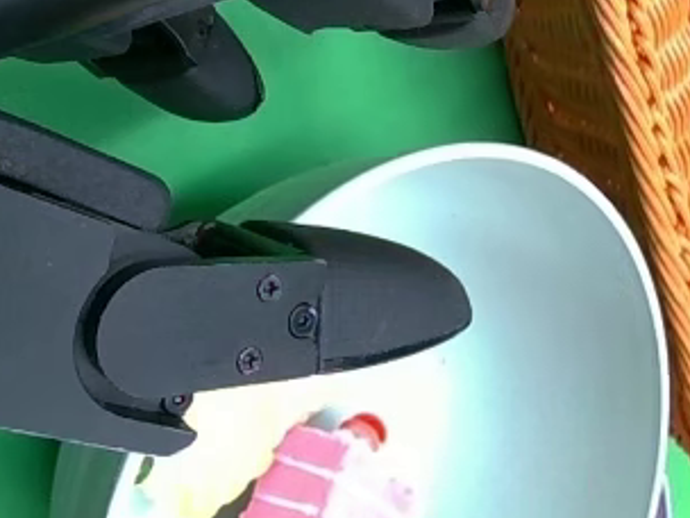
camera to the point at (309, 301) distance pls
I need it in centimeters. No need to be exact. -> 12 centimeters
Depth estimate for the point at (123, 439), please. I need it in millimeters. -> 102 millimeters
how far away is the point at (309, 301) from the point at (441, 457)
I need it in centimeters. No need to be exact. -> 24 centimeters
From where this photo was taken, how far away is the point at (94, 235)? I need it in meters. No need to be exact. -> 0.09 meters
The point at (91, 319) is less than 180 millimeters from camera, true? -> yep
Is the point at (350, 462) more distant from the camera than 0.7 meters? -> nope
